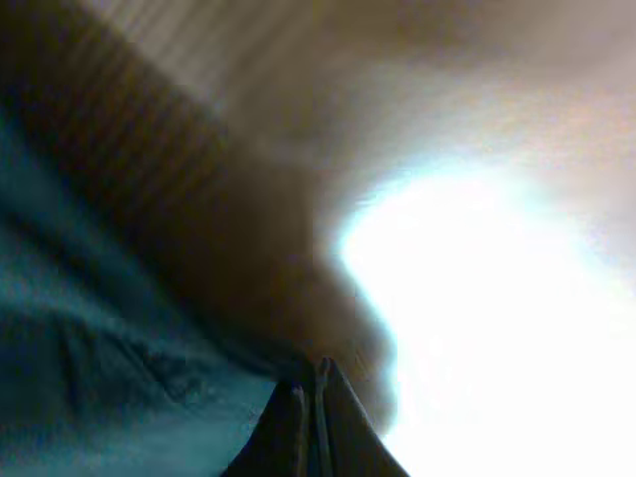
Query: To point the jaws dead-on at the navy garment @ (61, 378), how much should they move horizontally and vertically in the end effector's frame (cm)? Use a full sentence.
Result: In the gripper frame, pointing the fingers straight at the navy garment @ (61, 378) calls for a shift of 7.7 centimeters to the left and 2.4 centimeters down.
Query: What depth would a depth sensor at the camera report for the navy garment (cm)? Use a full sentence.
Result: The camera is separated from the navy garment by 13.3 centimeters.
